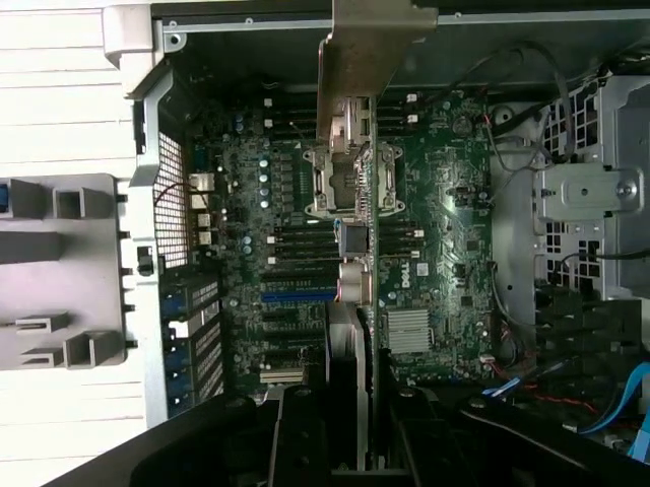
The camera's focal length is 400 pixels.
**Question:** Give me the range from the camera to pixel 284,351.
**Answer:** 41.7 cm

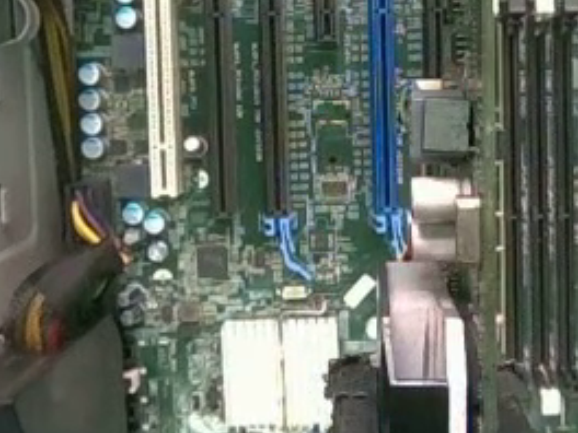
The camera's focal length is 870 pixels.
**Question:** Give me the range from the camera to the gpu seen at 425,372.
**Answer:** 12.0 cm

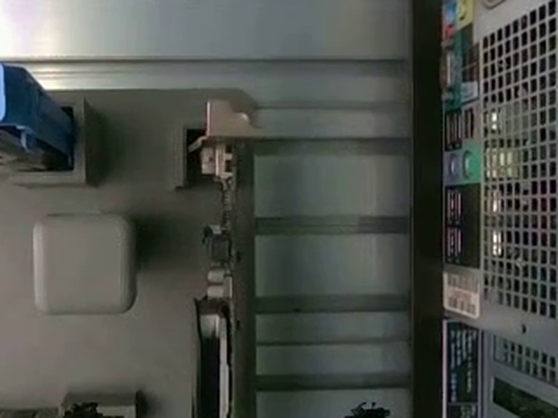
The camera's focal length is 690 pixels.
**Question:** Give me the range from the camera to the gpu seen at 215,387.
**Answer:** 26.2 cm

